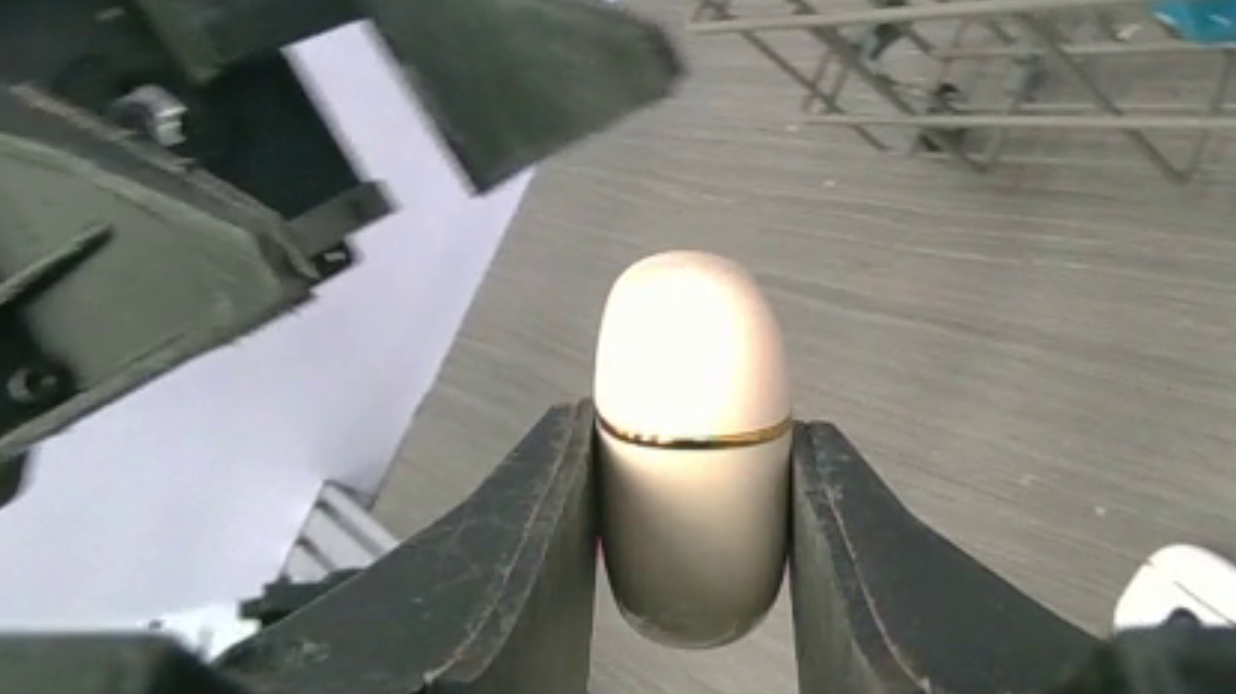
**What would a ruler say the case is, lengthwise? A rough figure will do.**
5 cm

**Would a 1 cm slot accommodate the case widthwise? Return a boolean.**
false

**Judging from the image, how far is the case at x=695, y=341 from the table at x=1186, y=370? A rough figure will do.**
35 cm

